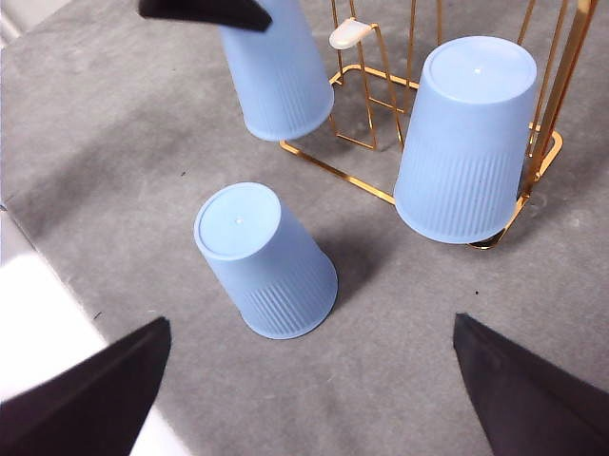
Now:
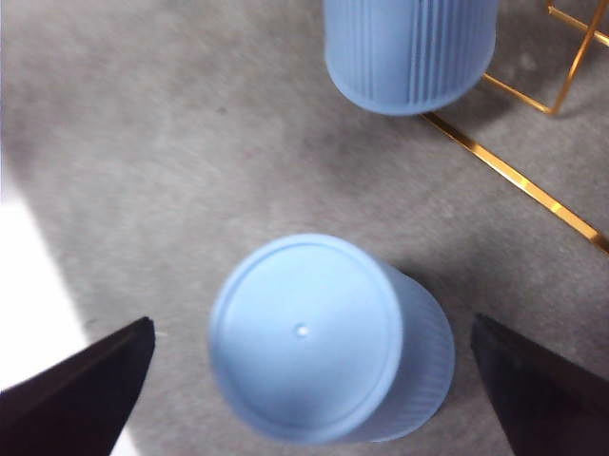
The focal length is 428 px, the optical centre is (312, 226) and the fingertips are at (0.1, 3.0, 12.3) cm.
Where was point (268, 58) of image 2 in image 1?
[211, 140]
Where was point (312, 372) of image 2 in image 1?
[242, 234]
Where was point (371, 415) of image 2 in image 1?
[267, 244]
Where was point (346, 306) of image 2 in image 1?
[258, 208]
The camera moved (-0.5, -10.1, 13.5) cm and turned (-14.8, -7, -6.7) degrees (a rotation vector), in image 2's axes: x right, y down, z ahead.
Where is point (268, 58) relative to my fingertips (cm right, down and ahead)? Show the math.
Same point in image 1: (211, 140)
Lens distortion: small
With the camera's turn undone = (211, 140) rotated by (14.8, 7, 6.7) degrees = (276, 10)
Disparity in y = 10 − 58 = -48 px
Pixels from centre = 10 − 226 = -216 px
Depth = (focal length × move down − pixels from centre × move ahead) / disparity = (428 × (-10.1) − (-216) × 13.5) / (-48) = (-4322.8 − (-2916)) / (-48) = -1406.8 / (-48) = 29.3 cm
Right of the camera = (x − centre x) × depth / focal length = (268 − 312) × 29.3 / 428 = -3.0 cm
Down from the camera = (y − centre y) × depth / focal length = (58 − 226) × 29.3 / 428 = -11.5 cm
From the fingertips = (right, down, depth) − fingertips = (-3.0, -11.5, 29.3) − (0.1, 3.0, 12.3) = (-3.1, -14.5, 17.0) cm
Is that point where the fingertips would close? no
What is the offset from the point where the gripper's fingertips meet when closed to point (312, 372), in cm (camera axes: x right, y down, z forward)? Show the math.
Same point in image 1: (242, 234)
Lens distortion: small
With the camera's turn undone = (242, 234) rotated by (14.8, 7, 6.7) degrees = (300, 117)
Disparity in y = 117 − 372 = -255 px
Pixels from centre = 117 − 226 = -109 px
Depth = (focal length × move down − pixels from centre × move ahead) / disparity = (428 × (-10.1) − (-109) × 13.5) / (-255) = (-4322.8 − (-1471.5)) / (-255) = -2851.3 / (-255) = 11.2 cm
Right of the camera = (x − centre x) × depth / focal length = (312 − 312) × 11.2 / 428 = 0.0 cm
Down from the camera = (y − centre y) × depth / focal length = (372 − 226) × 11.2 / 428 = 3.8 cm
From the fingertips = (right, down, depth) − fingertips = (0.0, 3.8, 11.2) − (0.1, 3.0, 12.3) = (-0.1, 0.8, -1.1) cm
Is that point where the fingertips would close? yes
